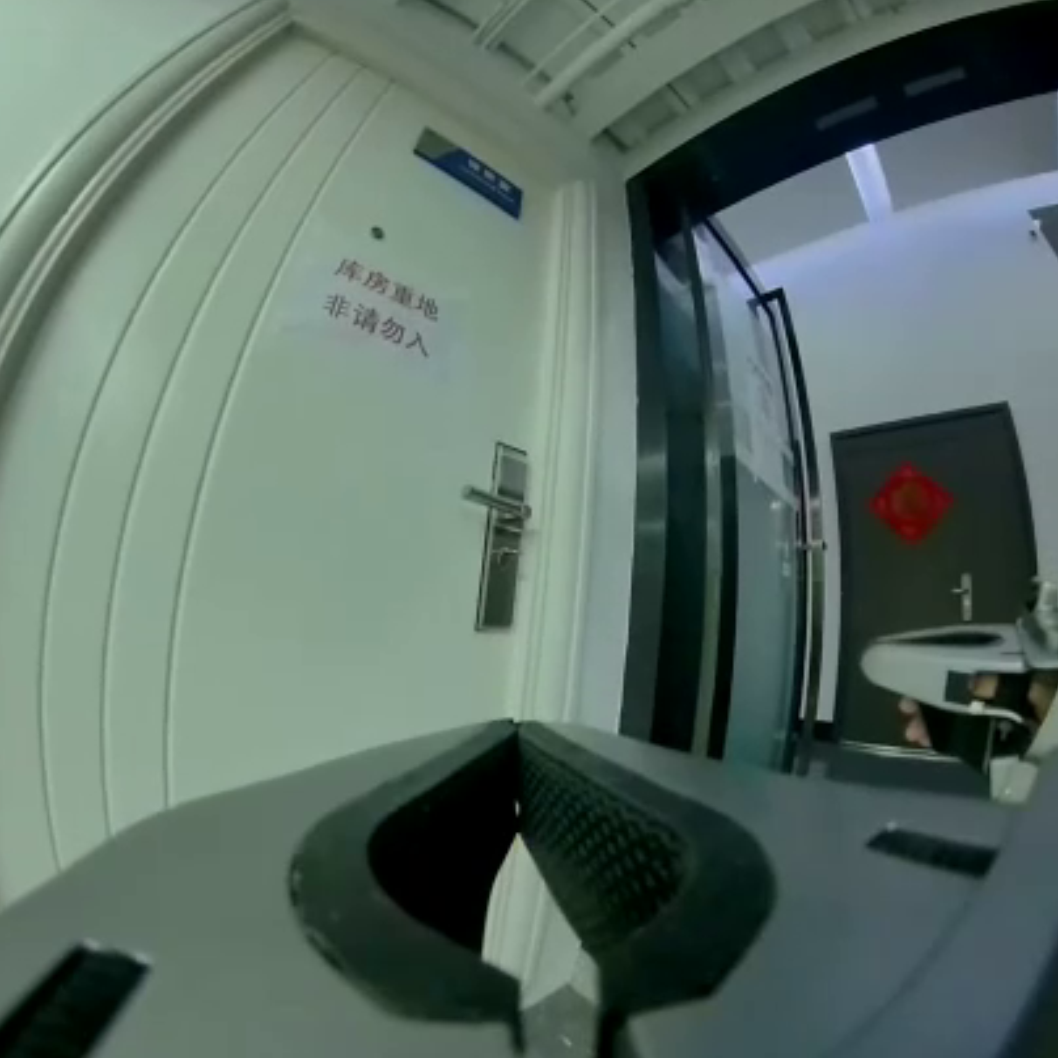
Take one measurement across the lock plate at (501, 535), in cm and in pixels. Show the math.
True span ≈ 32.7 cm
Edges: (495, 451), (503, 629)
Span in pixels = √((503 − 495)² + (629 − 451)²) = 178 px
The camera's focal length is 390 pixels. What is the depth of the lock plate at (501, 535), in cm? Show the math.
Depth = focal length × true span / span in pixels = 390 × 32.7 / 178 = 71.6 cm
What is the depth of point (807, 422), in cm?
141.0
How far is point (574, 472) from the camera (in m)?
0.795
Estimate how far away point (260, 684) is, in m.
0.438
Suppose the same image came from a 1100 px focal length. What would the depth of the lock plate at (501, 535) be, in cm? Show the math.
Depth = focal length × true span / span in pixels = 1100 × 32.7 / 178 = 202.1 cm
